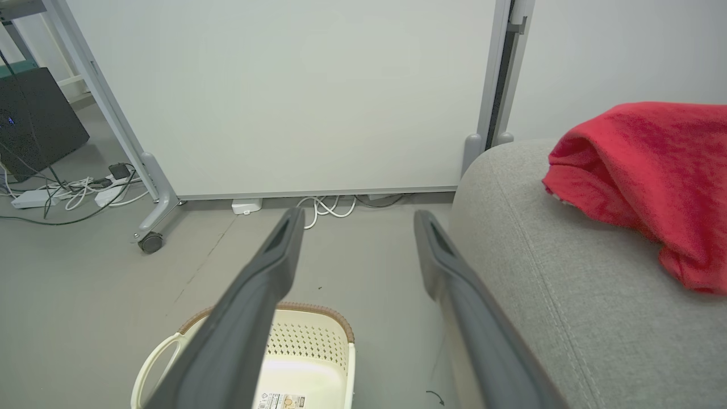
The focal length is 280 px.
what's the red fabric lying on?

a grey upholstered seat

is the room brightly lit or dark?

brightly and evenly lit

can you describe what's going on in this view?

the gripper's two fingers point out over a grey floor, with a cream basket below and a grey padded seat with red fabric on the right. a big white board on a wheeled frame stands behind, and there are cables and a dark box-shaped object off to the left.

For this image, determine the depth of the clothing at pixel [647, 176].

about 21.0 cm

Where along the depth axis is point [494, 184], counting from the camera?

about 38.8 cm

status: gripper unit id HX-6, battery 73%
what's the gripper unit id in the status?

the gripper unit id is HX-6.

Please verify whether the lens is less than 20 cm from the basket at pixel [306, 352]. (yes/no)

no

